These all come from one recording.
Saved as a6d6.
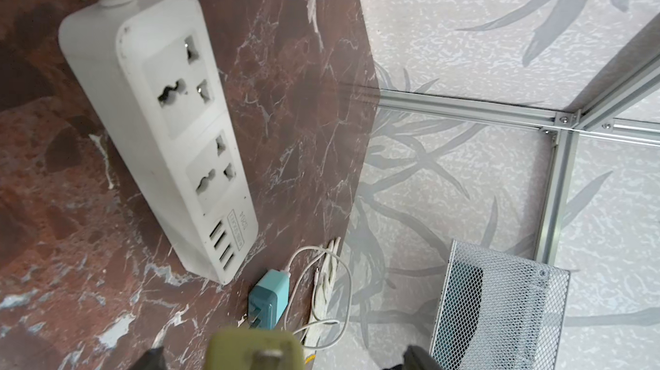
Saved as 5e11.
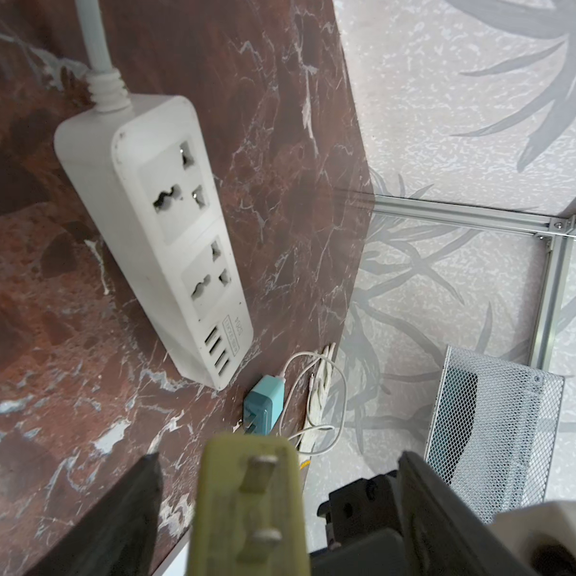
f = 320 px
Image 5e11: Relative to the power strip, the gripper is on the right.
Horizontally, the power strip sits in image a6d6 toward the left.
